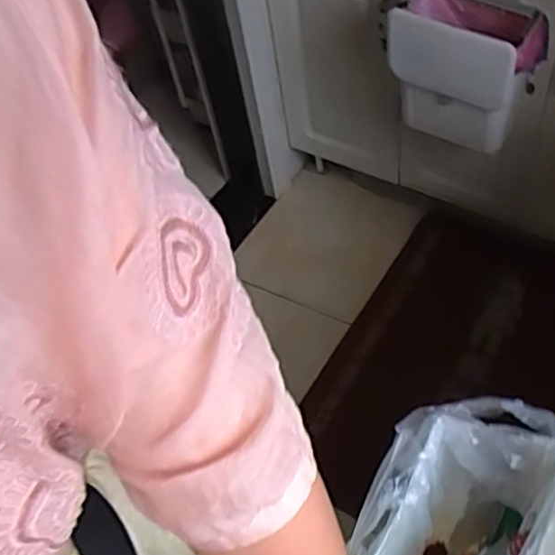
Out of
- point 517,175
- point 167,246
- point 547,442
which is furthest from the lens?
point 517,175

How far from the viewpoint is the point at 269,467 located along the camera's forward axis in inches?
12.57

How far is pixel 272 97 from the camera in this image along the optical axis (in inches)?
62.68

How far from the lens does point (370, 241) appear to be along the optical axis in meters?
1.678

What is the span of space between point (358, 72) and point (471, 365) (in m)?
0.738

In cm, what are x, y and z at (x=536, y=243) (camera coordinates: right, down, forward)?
(63.3, -8.6, 145.4)

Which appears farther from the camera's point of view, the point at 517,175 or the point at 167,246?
the point at 517,175

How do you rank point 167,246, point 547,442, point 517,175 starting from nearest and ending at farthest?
point 167,246 → point 547,442 → point 517,175

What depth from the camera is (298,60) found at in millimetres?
1500

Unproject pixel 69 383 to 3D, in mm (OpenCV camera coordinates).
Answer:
(-77, 42, 268)

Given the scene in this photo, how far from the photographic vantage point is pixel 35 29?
0.197 m

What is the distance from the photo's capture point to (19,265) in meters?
0.227

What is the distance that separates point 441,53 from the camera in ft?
3.565

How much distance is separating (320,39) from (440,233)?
0.535 m

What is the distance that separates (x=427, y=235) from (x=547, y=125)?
45.1 cm

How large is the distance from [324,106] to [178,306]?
53.54 inches

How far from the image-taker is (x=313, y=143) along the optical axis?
1660mm

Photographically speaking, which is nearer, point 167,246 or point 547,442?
point 167,246

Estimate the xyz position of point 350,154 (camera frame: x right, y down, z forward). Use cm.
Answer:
(19.7, -30.8, 162.4)

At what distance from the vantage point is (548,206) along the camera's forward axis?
138.0cm

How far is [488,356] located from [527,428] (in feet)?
2.996

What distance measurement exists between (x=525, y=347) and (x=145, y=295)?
1.361 meters
